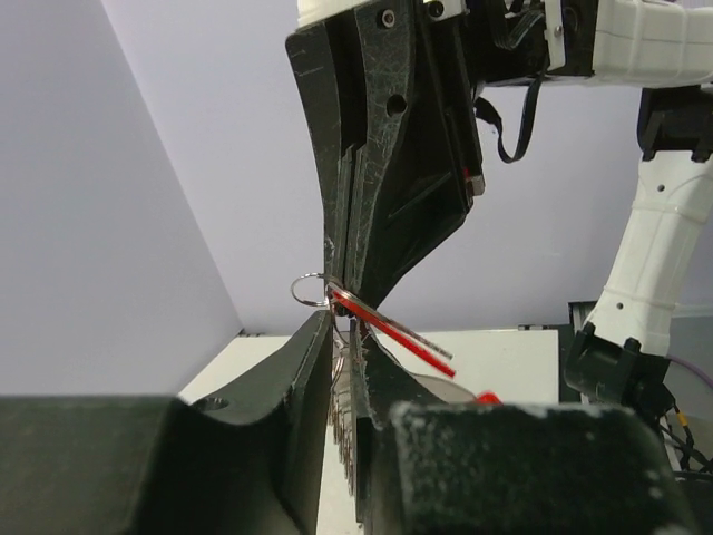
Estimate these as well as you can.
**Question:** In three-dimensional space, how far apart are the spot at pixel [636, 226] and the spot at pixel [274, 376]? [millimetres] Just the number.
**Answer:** 453

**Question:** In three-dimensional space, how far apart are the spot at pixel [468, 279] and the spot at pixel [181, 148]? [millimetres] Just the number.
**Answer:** 638

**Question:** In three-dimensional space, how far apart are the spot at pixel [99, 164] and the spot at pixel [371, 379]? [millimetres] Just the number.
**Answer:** 857

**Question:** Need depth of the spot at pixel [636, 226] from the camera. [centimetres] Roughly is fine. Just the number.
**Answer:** 43

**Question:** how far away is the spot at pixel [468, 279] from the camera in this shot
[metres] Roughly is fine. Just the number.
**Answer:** 0.81

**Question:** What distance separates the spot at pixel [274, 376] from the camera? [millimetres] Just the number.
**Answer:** 90

